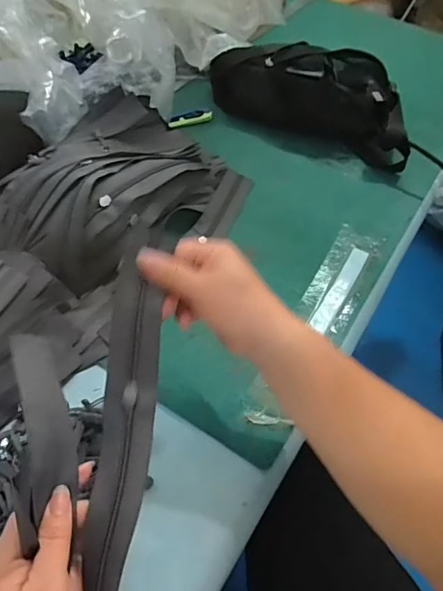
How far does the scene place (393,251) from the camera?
55.3 centimetres

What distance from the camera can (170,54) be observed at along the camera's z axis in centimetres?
56.8

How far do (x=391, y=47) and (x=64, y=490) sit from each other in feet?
2.839

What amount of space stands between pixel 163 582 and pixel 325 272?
34.4 centimetres

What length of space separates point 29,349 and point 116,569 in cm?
16.3

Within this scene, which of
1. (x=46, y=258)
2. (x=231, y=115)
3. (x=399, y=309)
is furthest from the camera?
(x=399, y=309)

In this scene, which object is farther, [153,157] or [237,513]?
[153,157]

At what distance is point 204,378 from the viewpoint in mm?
438

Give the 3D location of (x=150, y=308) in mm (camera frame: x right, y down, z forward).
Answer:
(-55, 10, 355)

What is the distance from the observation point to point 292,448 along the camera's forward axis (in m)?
0.407

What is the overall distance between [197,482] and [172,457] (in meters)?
0.030

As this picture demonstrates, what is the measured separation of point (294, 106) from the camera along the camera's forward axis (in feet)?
2.169

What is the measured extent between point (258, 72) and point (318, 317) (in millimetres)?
394

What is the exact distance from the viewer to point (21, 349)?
13.40 inches

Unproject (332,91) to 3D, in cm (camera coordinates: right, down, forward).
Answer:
(15.5, -28.4, 63.9)

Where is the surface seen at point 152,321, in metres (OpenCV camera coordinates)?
(-0.053, 0.020, 0.354)

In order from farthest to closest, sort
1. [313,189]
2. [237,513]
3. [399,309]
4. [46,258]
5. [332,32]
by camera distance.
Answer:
[399,309] → [332,32] → [313,189] → [46,258] → [237,513]

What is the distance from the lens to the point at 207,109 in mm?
692

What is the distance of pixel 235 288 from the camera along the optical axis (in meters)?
0.342

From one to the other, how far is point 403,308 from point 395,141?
79.7 centimetres

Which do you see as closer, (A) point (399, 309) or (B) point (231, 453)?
(B) point (231, 453)

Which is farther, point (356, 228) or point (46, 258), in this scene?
point (356, 228)

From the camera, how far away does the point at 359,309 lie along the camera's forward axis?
0.503 meters
